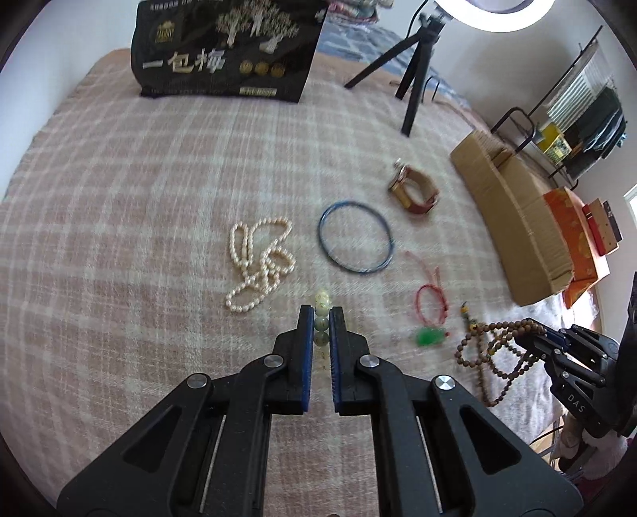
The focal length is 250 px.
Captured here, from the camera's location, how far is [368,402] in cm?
6.6

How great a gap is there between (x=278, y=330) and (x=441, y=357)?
0.485ft

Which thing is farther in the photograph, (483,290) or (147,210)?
(483,290)

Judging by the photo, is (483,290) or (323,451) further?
(483,290)

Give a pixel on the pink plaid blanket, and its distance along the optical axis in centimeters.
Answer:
(119, 199), 16.1 centimeters

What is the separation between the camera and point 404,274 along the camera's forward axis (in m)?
0.211

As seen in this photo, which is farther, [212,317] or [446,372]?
[446,372]

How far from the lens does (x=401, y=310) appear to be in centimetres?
19.5

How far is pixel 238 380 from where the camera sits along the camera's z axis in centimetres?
6.8

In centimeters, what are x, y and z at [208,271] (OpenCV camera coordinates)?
(-8.1, 1.5, 16.5)

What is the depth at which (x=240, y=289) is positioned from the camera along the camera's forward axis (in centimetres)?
16.6

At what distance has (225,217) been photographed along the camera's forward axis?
18.6 cm

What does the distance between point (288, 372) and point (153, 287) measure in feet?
0.427

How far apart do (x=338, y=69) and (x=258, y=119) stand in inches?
10.01

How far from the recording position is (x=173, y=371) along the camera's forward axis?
129mm

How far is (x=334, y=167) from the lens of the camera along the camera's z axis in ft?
0.798

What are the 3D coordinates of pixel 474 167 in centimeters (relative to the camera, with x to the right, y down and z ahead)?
(22.0, -11.7, 28.2)

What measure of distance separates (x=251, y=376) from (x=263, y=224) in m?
0.140
